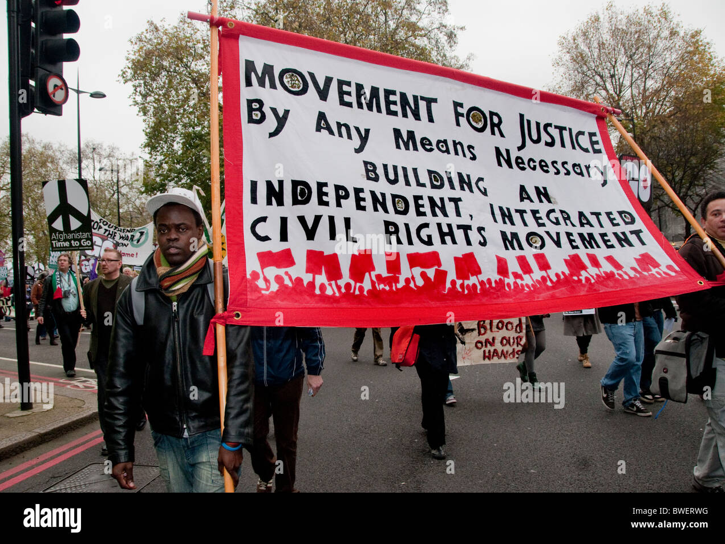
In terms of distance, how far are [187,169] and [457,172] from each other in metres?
23.3

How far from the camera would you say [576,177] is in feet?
10.2

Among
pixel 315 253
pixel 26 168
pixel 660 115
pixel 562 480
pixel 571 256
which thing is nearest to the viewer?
pixel 315 253

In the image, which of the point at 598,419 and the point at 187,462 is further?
the point at 598,419

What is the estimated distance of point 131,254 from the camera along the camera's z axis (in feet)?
39.6

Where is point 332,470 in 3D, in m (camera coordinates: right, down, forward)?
(-0.24, 1.64, 4.18)

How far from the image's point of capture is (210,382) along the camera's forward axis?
7.67 ft

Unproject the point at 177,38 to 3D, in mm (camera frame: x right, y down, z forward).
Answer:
(-8364, -10558, 23022)

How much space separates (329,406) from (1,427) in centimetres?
353

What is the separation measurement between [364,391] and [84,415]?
3.34m

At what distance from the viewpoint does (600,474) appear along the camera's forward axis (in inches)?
153

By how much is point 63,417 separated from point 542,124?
5.82 metres

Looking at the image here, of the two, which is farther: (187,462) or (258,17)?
(258,17)

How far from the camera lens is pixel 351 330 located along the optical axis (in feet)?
42.2

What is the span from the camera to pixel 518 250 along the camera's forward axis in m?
2.76

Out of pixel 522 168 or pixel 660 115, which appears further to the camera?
pixel 660 115

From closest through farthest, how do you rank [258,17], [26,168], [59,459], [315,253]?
[315,253]
[59,459]
[258,17]
[26,168]

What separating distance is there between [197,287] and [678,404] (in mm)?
5594

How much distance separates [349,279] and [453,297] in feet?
1.81

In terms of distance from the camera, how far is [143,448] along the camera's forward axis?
493 centimetres

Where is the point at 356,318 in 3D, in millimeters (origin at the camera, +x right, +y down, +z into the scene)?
(-28, 210, 2276)

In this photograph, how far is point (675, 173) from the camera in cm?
3051

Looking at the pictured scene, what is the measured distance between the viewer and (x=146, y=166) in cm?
2533
